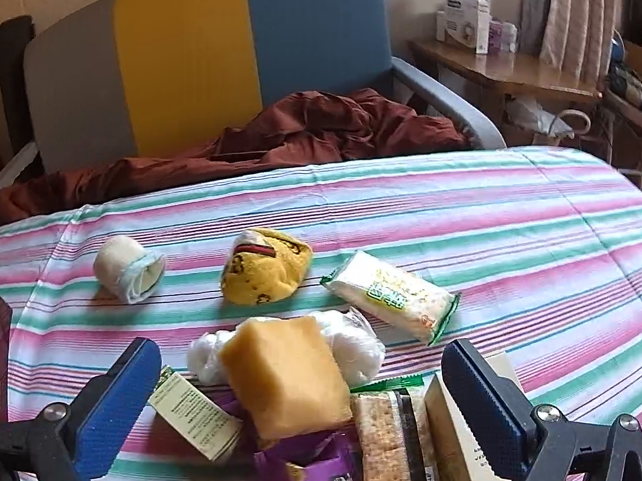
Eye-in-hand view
[request] Picture this frame reflected across its vertical center line. On which side of the yellow sponge block at [285, 376], right or left, does the cracker pack land?
[reply] left
[request] If the image is rotated 180 degrees, which side of the yellow sponge block at [285, 376] does the white roll end up on: right or left?
[reply] right
[request] If the picture were rotated 90 degrees to the left, would the green-white packet at [390, 296] sit above or below the yellow plush?
[reply] above
[request] A list sorted from nearest to farthest from the camera puts the yellow plush before the yellow sponge block at [285, 376]. Is that order wrong or correct?
[reply] wrong
[request] To stretch a string straight from the camera to one object, which needs the shorter string, the white roll or the cracker pack?
[reply] the cracker pack
[request] If depth keying removed only the more distant of the white roll and the yellow sponge block at [285, 376], would the yellow sponge block at [285, 376] stay in the picture?
[reply] yes
